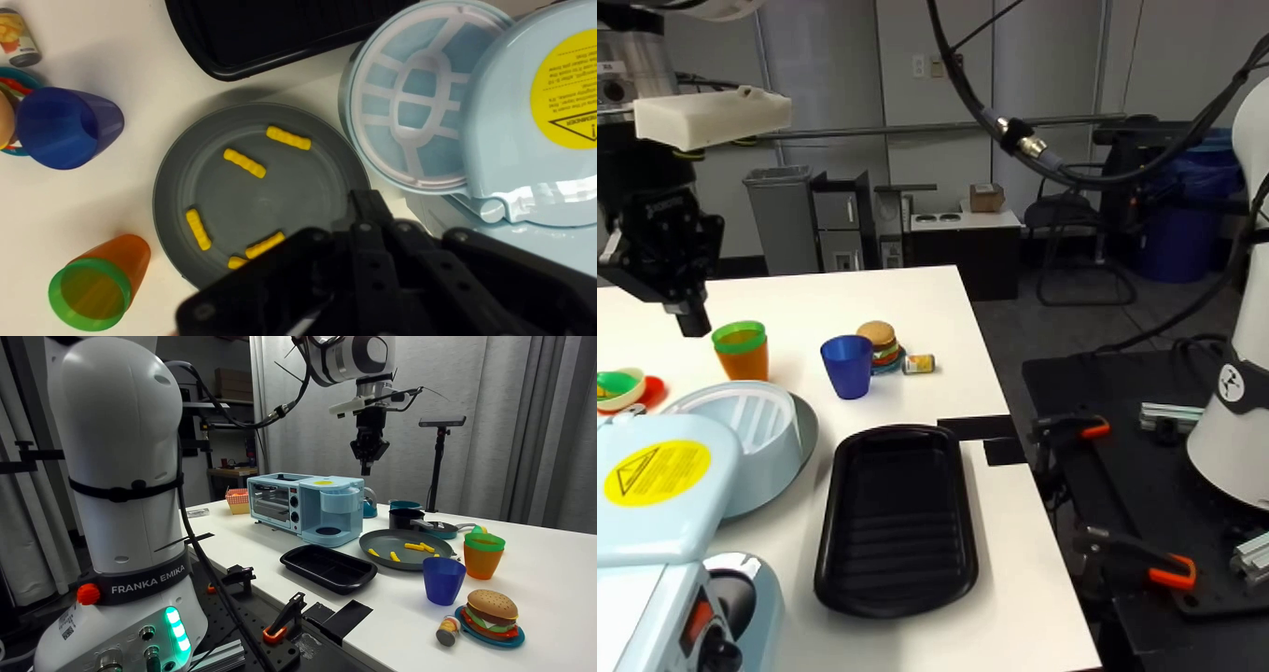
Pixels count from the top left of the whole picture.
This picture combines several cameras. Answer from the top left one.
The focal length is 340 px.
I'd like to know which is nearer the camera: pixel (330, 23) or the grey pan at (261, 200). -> That's pixel (330, 23).
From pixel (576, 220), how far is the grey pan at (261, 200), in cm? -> That's roughly 30.6cm.
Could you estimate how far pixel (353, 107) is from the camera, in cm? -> I'd estimate 21.3cm.
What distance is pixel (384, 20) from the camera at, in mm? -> Looks like 353mm.
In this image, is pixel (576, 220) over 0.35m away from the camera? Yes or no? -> No
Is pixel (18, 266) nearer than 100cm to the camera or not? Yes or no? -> Yes
